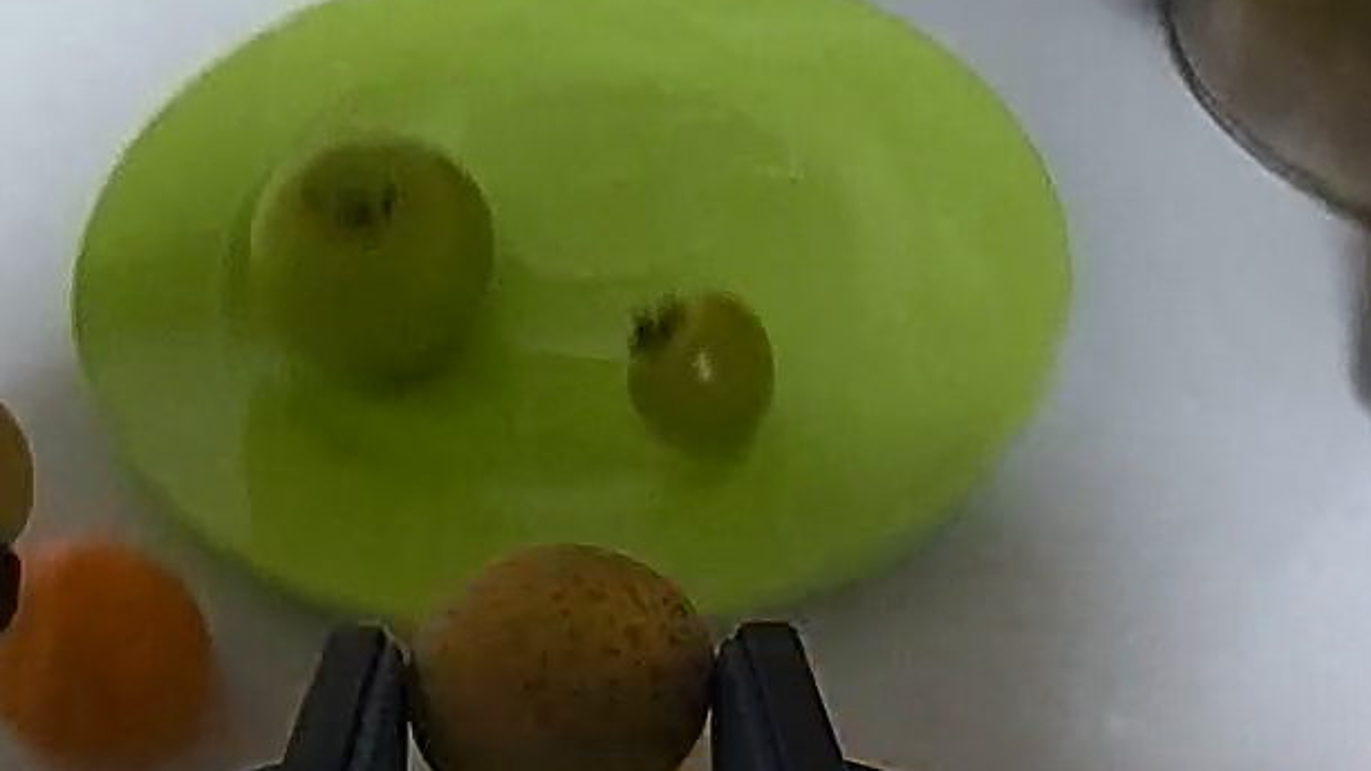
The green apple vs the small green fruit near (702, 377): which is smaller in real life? The small green fruit.
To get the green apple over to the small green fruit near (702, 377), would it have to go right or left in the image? Right.
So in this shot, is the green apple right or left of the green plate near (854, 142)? Left.
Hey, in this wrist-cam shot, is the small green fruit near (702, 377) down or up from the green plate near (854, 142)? Down.
